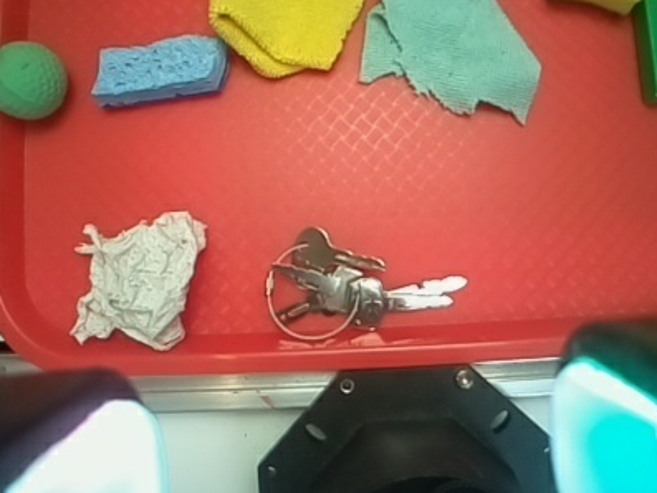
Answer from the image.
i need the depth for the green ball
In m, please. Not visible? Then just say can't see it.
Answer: 0.267
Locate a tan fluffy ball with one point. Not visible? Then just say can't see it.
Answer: can't see it
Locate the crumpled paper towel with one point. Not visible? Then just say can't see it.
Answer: <141, 280>
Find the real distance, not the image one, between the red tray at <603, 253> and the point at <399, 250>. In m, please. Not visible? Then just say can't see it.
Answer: 0.109
